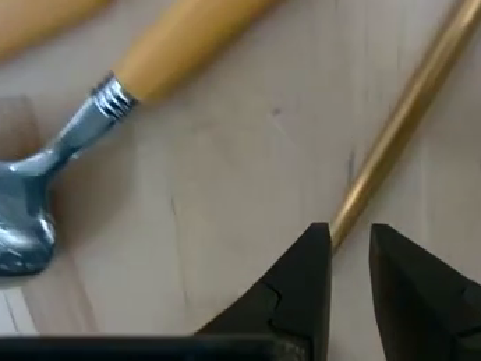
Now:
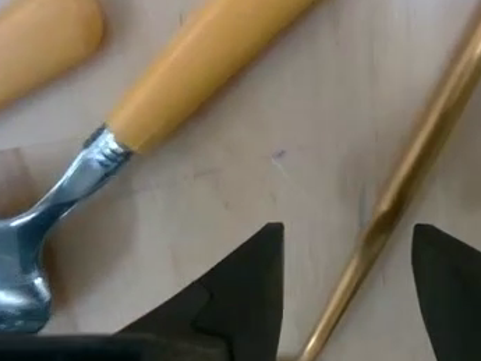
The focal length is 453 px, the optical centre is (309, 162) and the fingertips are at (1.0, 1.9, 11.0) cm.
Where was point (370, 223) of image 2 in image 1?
[358, 179]
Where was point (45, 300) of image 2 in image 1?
[49, 242]
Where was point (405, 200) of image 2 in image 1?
[390, 161]
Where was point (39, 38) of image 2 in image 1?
out of view
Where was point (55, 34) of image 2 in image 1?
out of view
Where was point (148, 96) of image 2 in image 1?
[155, 50]
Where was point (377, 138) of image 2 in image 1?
[368, 100]
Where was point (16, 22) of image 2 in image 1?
out of view
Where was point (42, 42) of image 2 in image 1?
out of view
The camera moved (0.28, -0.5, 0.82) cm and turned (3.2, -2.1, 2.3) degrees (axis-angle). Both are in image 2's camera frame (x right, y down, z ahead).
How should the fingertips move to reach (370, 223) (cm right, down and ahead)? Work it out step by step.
Match in image 1: (358, 179)
Lens distortion: small
With the camera's turn undone = (358, 179) rotated by (-3.2, 2.1, -2.3) degrees = (376, 202)
Parallax in y = 202 - 223 = -21 px
Pixels from centre = 202 - 162 = 40 px
Depth = (focal length * move down - pixels from centre * move ahead) / parallax = (453 * (-0.5) - 40 * 0.82) / (-21) = (-226.5 - 32.8) / (-21) = -259.3 / (-21) = 12.3 cm
Right of the camera = (x - centre x) * depth / focal length = (370 - 309) * 12.3 / 453 = 1.7 cm
Down from the camera = (y - centre y) * depth / focal length = (223 - 162) * 12.3 / 453 = 1.7 cm
From the fingertips = (right, down, depth) - fingertips = (1.7, 1.7, 12.3) - (1.0, 1.9, 11.0) = (0.7, -0.2, 1.3) cm
Between the fingers? maybe
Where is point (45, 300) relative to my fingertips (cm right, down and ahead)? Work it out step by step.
Match in image 1: (49, 242)
Lens distortion: small
With the camera's turn undone = (49, 242) rotated by (-3.2, 2.1, -2.3) degrees = (72, 277)
Parallax in x = 72 - 45 = 27 px
Pixels from centre = 72 - 309 = -237 px
Depth = (focal length * move right - pixels from centre * move ahead) / parallax = (453 * 0.28 - (-237) * 0.82) / 27 = (126.84 - (-194.34)) / 27 = 321.18 / 27 = 11.9 cm
Right of the camera = (x - centre x) * depth / focal length = (45 - 309) * 11.9 / 453 = -6.9 cm
Down from the camera = (y - centre y) * depth / focal length = (300 - 162) * 11.9 / 453 = 3.6 cm
From the fingertips = (right, down, depth) - fingertips = (-6.9, 3.6, 11.9) - (1.0, 1.9, 11.0) = (-7.9, 1.7, 0.9) cm
Between the fingers? no
